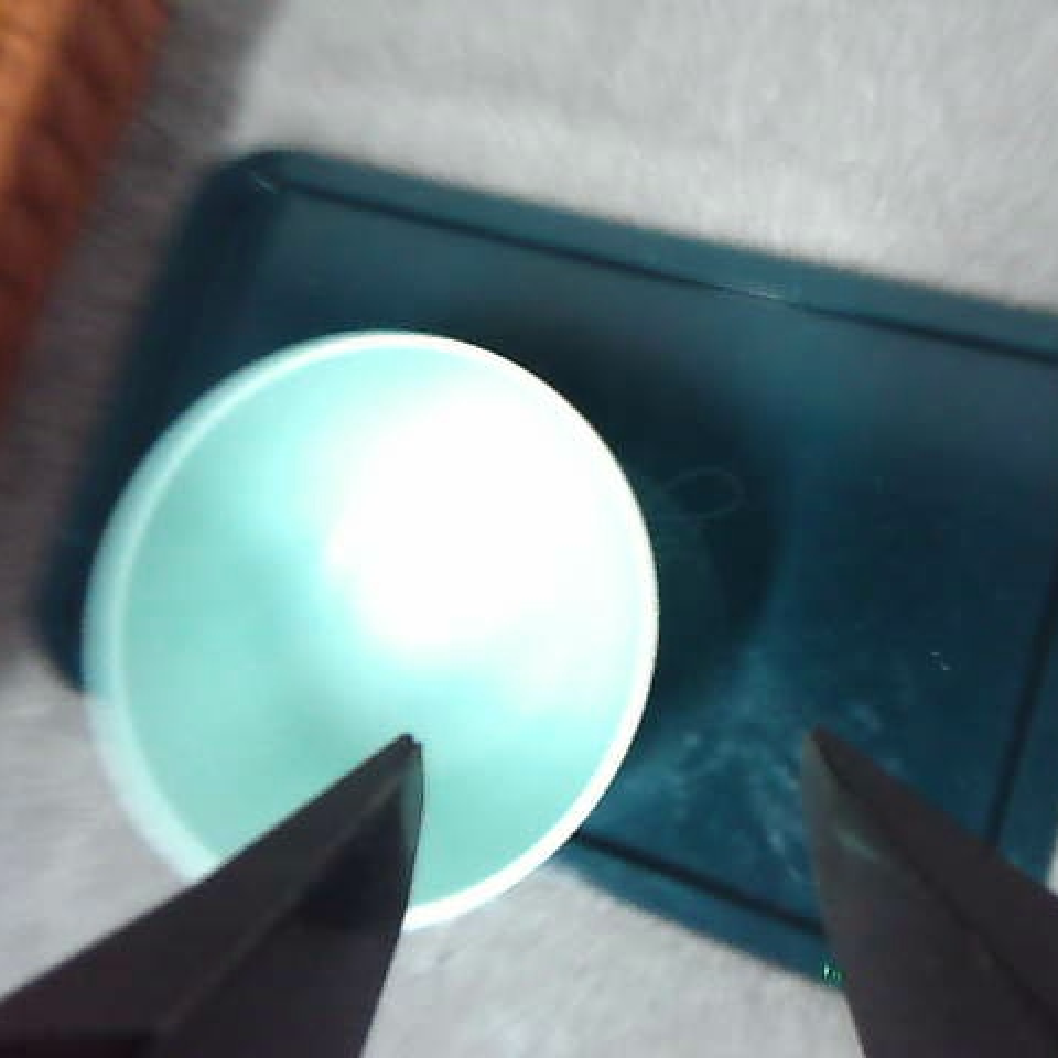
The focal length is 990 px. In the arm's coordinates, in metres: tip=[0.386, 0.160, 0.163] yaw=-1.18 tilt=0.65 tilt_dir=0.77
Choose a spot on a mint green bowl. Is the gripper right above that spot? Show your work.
Mint green bowl: pixel (382, 538)
Going straight down, the gripper lands at: (744, 762)
Gap right in the picture: about -0.093 m
Gap up in the picture: about 0.056 m
Picture right, in the arm's axes = (cos(yaw), sin(yaw)) = (cos(-1.18), sin(-1.18)) = (0.381, -0.925)
Picture up, in the arm's axes = (-sin(yaw), cos(yaw)) = (0.925, 0.381)
Move = gap right * picture right + gap up * picture up = -0.093 * (0.381, -0.925) + 0.056 * (0.925, 0.381) = (0.016, 0.107) m
New position = tip + move = (0.386, 0.160) + (0.016, 0.107) = (0.402, 0.267) m
Distance to move = sqrt(0.016^2 + 0.107^2) = 0.108 m
Lined up (within 0.02 m)? 0.108 >= 0.02, so no
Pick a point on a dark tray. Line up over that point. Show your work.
Dark tray: pixel (891, 479)
Going straight down, the gripper lands at: (744, 762)
Gap right in the picture: about 0.038 m
Gap up in the picture: about 0.068 m
Picture right, in the arm's axes = (cos(yaw), sin(yaw)) = (cos(-1.18), sin(-1.18)) = (0.381, -0.925)
Picture up, in the arm's axes = (-sin(yaw), cos(yaw)) = (0.925, 0.381)
Move = gap right * picture right + gap up * picture up = 0.038 * (0.381, -0.925) + 0.068 * (0.925, 0.381) = (0.077, -0.009) m
New position = tip + move = (0.386, 0.160) + (0.077, -0.009) = (0.463, 0.151) m
Distance to move = sqrt(0.077^2 + (-0.009)^2) = 0.078 m
Already lined up (within 0.02 m)? 0.078 >= 0.02, so no
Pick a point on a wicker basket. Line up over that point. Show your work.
Wicker basket: pixel (45, 104)
Going straight down, the gripper lands at: (744, 762)
Gap right in the picture: about -0.171 m
Gap up in the picture: about 0.163 m
Picture right, in the arm's axes = (cos(yaw), sin(yaw)) = (cos(-1.18), sin(-1.18)) = (0.381, -0.925)
Picture up, in the arm's axes = (-sin(yaw), cos(yaw)) = (0.925, 0.381)
Move = gap right * picture right + gap up * picture up = -0.171 * (0.381, -0.925) + 0.163 * (0.925, 0.381) = (0.086, 0.220) m
New position = tip + move = (0.386, 0.160) + (0.086, 0.220) = (0.472, 0.380) m
Distance to move = sqrt(0.086^2 + 0.220^2) = 0.236 m
Already lined up (within 0.02 m)? 0.236 >= 0.02, so no
